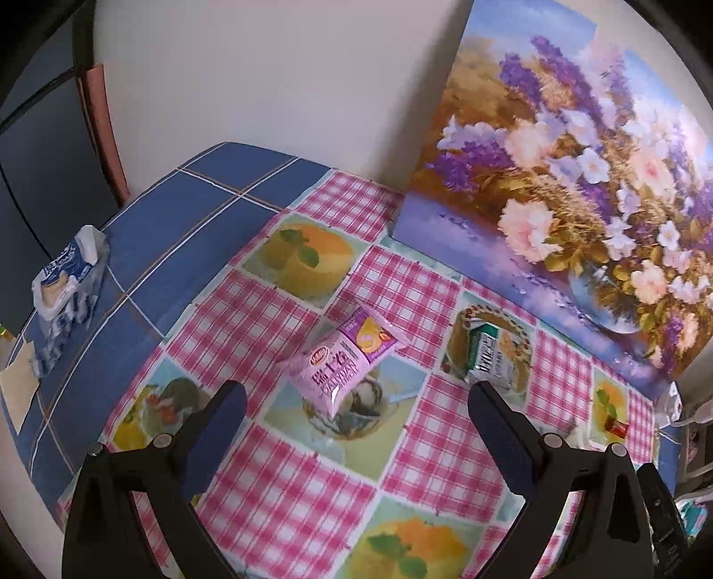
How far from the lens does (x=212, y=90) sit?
1.310 feet

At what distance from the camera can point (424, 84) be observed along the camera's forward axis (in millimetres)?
277

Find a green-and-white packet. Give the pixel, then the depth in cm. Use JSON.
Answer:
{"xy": [488, 356], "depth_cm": 24.8}

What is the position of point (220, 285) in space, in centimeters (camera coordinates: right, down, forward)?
(-15.5, -2.2, 28.7)

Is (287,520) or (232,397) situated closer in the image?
(232,397)

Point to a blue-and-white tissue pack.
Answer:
(69, 279)

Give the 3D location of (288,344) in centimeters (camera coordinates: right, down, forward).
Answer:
(-6.6, 3.9, 26.1)

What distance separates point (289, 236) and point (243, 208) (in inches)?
3.95

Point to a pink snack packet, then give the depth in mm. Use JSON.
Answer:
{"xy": [343, 363], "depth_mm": 221}

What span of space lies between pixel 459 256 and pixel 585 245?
17.0cm

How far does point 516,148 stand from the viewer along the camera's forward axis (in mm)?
220

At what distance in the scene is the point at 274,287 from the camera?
294mm

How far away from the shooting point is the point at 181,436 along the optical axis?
0.064 meters

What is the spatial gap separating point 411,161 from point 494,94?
0.189m

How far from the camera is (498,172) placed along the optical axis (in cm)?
24.7

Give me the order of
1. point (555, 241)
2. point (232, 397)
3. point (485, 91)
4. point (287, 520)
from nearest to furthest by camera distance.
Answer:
point (232, 397) → point (287, 520) → point (485, 91) → point (555, 241)

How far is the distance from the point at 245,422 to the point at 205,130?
2.123 ft

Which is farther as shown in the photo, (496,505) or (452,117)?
(452,117)

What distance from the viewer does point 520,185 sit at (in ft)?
0.794

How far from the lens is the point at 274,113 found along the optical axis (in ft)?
1.328
